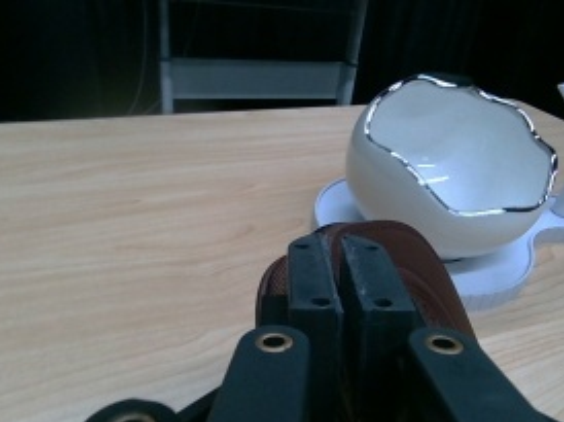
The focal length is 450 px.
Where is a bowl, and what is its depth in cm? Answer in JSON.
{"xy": [453, 163], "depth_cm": 35.4}
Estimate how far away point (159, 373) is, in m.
0.229
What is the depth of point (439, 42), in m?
1.863
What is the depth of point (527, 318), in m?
0.295
